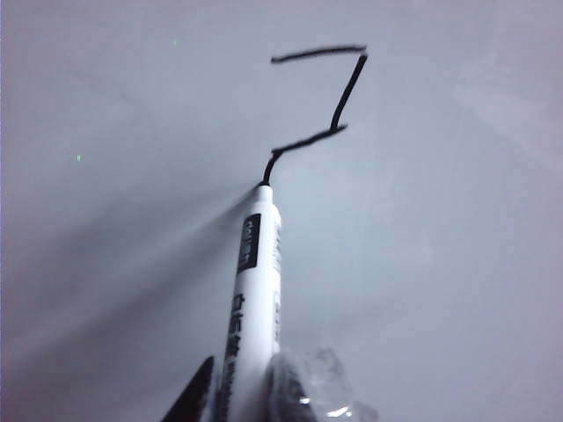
Identify whichever of the pen located at x=256, y=281 and the whiteboard located at x=440, y=264 lies farther from the camera.
the whiteboard
Identify whichever of the spot at pixel x=52, y=365 and the spot at pixel x=328, y=42 lies farther from the camera.
the spot at pixel x=52, y=365
Range to the spot at pixel x=292, y=112?
approximately 0.160 m
Would you say the spot at pixel x=144, y=47 lies more than 0.064 m from where the camera is? (Y/N)
Y
please estimate depth for the spot at pixel x=478, y=187
approximately 0.166 m
Tell me if the spot at pixel x=56, y=61 is nearer to the camera than 0.089 m. (Y/N)
N
For this image, determine the depth of the spot at pixel x=326, y=106.
approximately 0.157 m
